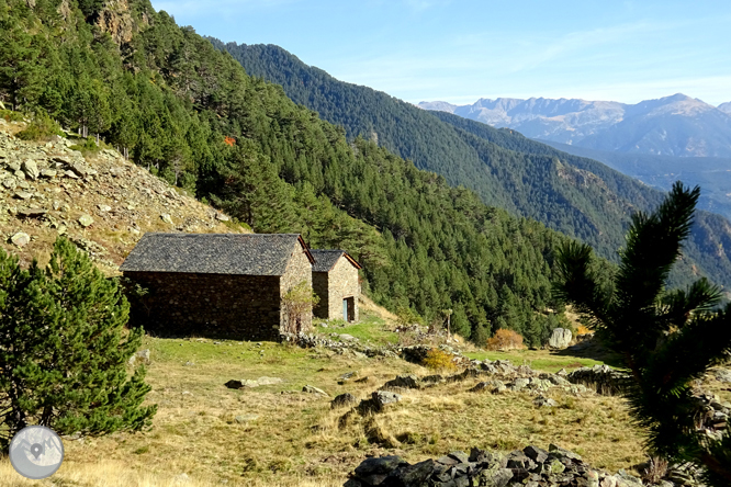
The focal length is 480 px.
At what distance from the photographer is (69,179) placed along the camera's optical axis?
35188 mm

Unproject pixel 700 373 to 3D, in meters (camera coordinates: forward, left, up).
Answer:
(3.47, -2.44, -0.95)

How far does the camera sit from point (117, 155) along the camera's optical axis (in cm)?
4331

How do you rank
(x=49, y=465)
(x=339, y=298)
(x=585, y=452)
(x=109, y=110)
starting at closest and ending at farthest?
1. (x=49, y=465)
2. (x=585, y=452)
3. (x=339, y=298)
4. (x=109, y=110)

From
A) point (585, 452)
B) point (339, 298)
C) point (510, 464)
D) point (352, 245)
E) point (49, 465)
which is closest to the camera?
point (49, 465)

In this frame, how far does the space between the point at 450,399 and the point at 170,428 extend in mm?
8885

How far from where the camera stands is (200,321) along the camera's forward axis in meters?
28.7

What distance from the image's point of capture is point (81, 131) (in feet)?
157

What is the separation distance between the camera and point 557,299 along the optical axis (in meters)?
4.11

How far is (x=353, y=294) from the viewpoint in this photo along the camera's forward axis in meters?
39.3

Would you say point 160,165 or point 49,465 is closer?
point 49,465

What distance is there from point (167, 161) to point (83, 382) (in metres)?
49.4

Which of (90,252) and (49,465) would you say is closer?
(49,465)

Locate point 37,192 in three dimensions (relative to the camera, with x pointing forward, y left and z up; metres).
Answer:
(32.09, 22.09, 3.44)

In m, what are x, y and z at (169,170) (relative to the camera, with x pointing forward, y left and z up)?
(52.75, 21.71, 8.09)

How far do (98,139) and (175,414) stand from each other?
136ft

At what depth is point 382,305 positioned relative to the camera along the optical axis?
6444 cm

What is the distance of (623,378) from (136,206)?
39.9 meters

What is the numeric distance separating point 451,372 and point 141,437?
14.3m

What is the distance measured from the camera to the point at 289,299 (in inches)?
1102

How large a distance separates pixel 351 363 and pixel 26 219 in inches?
883

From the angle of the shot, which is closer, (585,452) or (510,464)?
(510,464)

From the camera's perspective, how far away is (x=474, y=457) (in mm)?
9953
